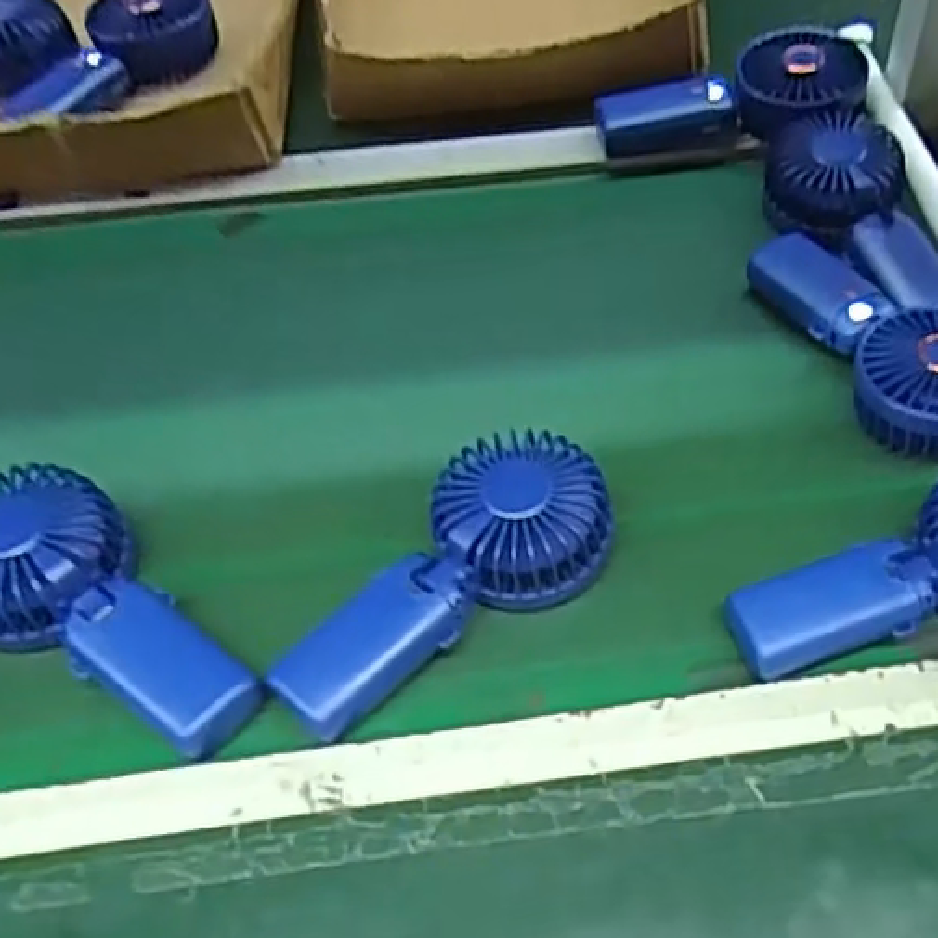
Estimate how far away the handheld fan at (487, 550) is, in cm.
49.9
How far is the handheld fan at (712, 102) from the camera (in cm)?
70.5
